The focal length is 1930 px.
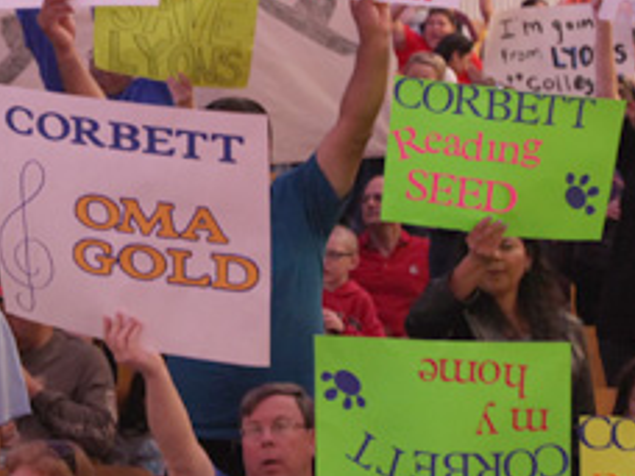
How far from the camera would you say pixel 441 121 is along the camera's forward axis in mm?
4606

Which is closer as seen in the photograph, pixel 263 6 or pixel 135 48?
pixel 135 48

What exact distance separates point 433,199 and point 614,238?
1802 mm

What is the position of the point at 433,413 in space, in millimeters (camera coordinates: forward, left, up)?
(4356, -261, -395)

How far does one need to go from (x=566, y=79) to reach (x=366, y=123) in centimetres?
395

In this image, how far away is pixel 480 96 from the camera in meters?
4.64

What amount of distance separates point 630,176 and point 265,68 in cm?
366

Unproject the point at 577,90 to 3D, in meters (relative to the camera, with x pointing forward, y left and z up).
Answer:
(8.42, -1.14, 0.65)

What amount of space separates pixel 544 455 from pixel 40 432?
6.36ft

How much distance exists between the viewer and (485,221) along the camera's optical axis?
15.2ft

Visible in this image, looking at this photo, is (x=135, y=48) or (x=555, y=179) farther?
(x=135, y=48)

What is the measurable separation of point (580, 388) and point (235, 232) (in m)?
1.07

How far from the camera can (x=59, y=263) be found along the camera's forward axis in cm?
428

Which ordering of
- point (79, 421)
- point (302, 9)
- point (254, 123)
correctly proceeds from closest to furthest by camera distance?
point (254, 123)
point (79, 421)
point (302, 9)

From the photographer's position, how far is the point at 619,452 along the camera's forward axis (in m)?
4.29

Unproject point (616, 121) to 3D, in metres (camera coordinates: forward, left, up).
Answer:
(4.64, -0.73, 0.28)

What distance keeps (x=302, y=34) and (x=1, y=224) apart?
534cm

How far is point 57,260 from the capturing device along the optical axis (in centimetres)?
428

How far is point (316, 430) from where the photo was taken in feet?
14.5

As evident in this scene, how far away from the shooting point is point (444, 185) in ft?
15.2

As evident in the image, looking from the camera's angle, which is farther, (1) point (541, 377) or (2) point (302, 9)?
(2) point (302, 9)

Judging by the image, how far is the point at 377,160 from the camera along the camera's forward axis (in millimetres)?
8770

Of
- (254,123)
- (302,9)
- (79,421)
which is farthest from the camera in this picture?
(302,9)
